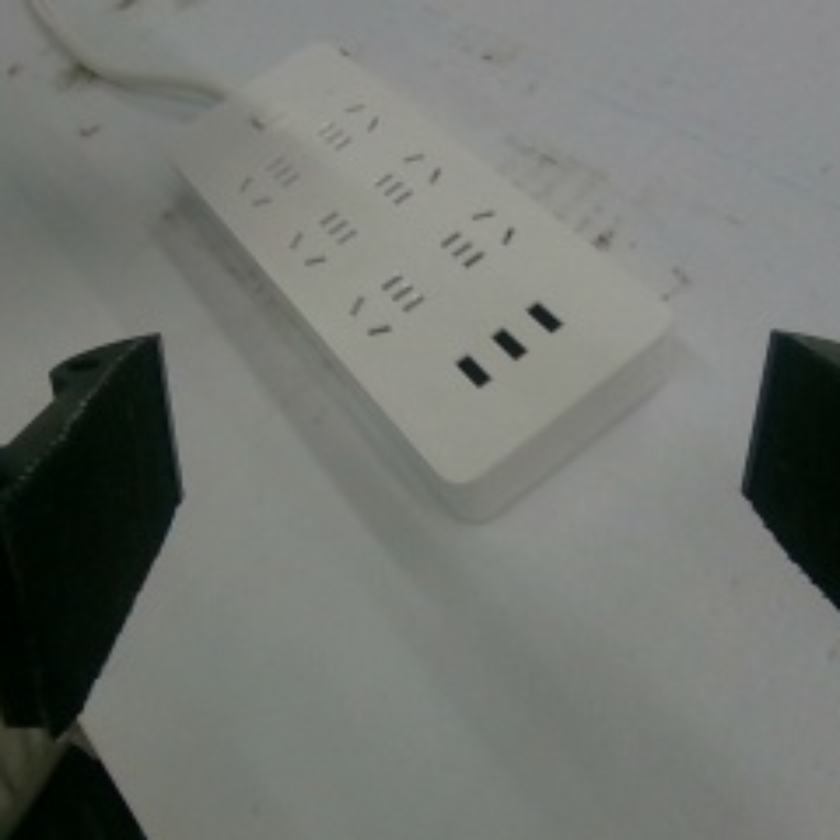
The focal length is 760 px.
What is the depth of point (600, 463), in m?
0.237
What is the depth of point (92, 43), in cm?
43.6
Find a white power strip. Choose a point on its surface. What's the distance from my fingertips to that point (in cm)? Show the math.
Where the fingertips would meet: at (461, 463), depth ≈ 11.2 cm
White power strip: at (481, 323), depth ≈ 23.8 cm
Ahead = object depth - fingertip depth = 23.8 - 11.2 = 12.6 cm
Right of the fingertips ≈ 1.6 cm
Down from the fingertips ≈ -3.6 cm
Total distance = sqrt(ahead^2 + right^2 + down^2) = sqrt(12.6^2 + 1.6^2 + (-3.6)^2) = 13.2 cm
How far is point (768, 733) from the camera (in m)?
0.191
